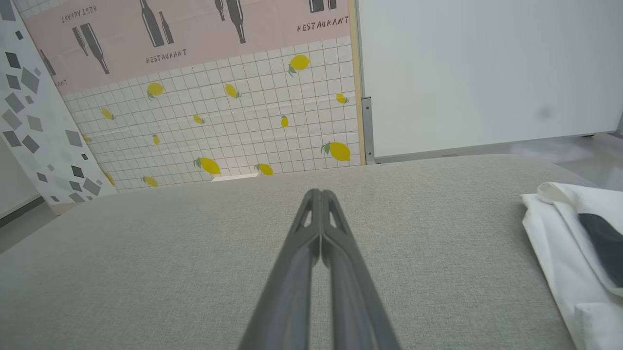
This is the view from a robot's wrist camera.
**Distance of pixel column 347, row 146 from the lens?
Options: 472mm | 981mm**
981mm

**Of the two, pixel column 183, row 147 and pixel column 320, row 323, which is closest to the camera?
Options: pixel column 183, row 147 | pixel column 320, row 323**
pixel column 320, row 323

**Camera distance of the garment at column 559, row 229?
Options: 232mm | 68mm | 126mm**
232mm

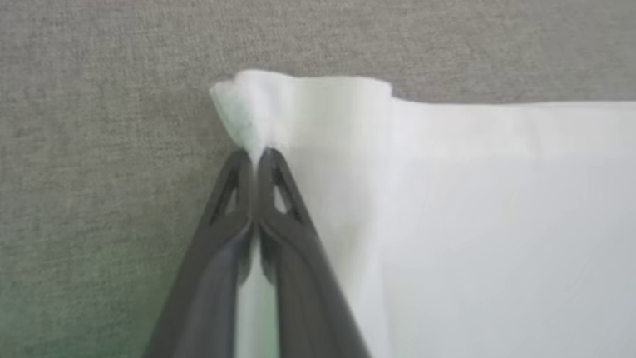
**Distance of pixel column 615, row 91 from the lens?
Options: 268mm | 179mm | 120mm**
179mm

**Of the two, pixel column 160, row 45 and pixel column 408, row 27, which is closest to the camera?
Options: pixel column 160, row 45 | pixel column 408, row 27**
pixel column 160, row 45

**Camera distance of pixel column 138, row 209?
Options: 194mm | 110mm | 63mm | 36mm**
110mm

